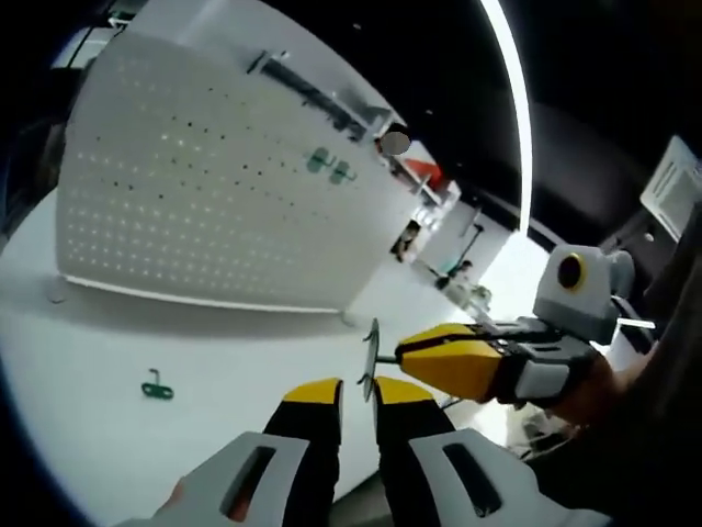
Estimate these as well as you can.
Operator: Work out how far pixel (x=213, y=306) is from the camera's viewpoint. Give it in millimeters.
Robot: About 375mm.
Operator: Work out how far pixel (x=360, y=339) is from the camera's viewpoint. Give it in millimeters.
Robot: About 583mm.
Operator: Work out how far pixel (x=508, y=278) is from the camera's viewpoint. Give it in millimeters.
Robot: About 4471mm.
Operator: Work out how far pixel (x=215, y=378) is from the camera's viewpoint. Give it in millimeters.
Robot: About 261mm.
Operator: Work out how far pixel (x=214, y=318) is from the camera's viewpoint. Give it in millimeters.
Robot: About 353mm.
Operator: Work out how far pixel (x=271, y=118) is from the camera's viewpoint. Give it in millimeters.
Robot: About 257mm.
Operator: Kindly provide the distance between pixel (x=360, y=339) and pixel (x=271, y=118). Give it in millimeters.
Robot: About 525mm.
